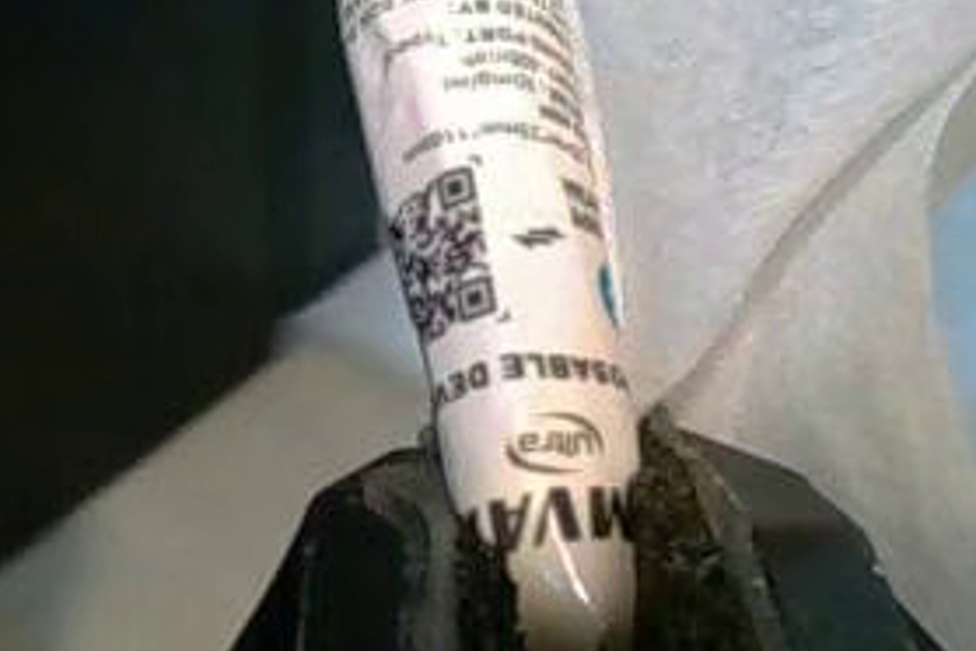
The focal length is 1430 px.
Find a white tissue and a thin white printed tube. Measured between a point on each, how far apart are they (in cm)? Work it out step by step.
White tissue: at (914, 61), depth ~ 11.3 cm
Thin white printed tube: at (470, 96), depth ~ 10.0 cm
Difference in the image plane ~ 3.6 cm
Depth difference = 11.3 - 10.0 = 1.3 cm
Straight-line distance = sqrt(difference in the image plane**2 + depth difference**2) = sqrt(3.6**2 + 1.3**2) = 3.8 cm
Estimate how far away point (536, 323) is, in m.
0.092
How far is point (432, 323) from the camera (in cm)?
9.5
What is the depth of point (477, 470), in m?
0.088
